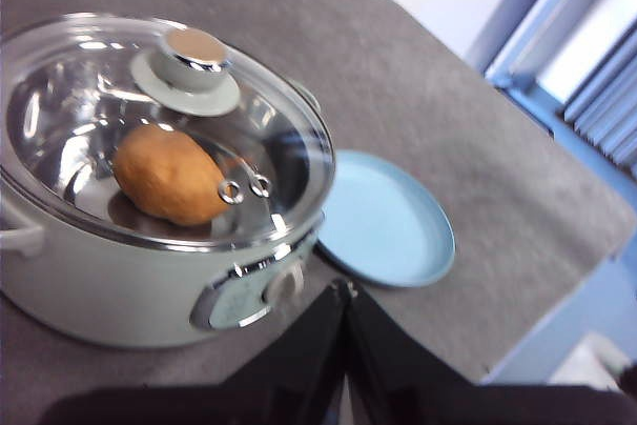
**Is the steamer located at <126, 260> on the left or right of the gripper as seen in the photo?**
Left

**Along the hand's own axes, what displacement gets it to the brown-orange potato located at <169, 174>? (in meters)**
Left 0.126 m, down 0.033 m, forward 0.214 m

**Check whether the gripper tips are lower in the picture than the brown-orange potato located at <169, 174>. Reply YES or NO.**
YES

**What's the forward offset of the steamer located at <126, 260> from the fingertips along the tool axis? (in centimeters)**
12.2 cm

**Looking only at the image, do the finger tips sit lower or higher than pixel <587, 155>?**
Lower

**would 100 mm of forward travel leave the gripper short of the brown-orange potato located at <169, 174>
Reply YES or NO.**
YES

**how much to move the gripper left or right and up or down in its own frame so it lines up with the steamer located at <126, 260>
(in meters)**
Left 0.121 m, down 0.054 m

